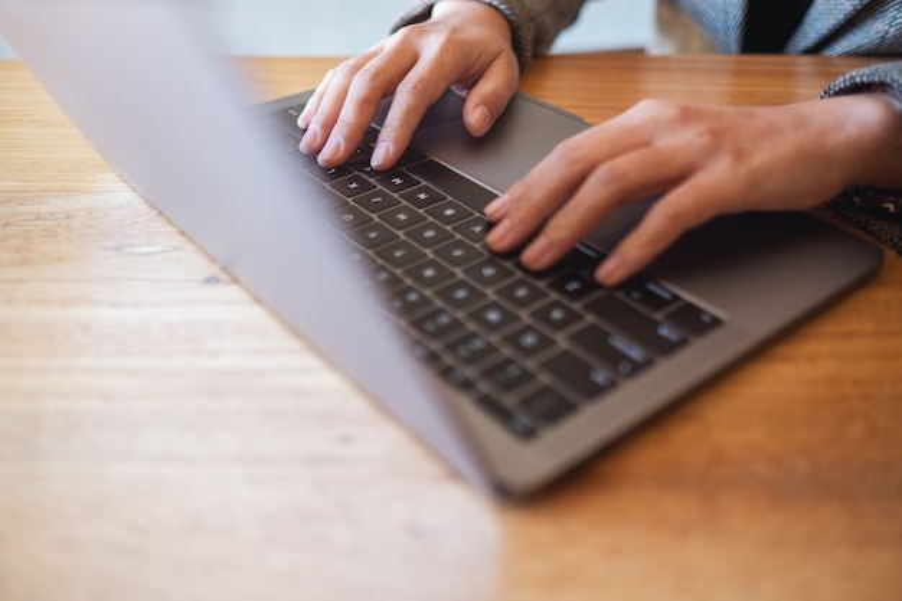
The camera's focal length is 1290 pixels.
The segment joining the laptop keyboard at <489, 293> and the keyboard key at <454, 185> has a length of 12.4 cm.
Of the laptop keyboard at <489, 293> and the keyboard key at <454, 185>, the lower depth value goes to the laptop keyboard.
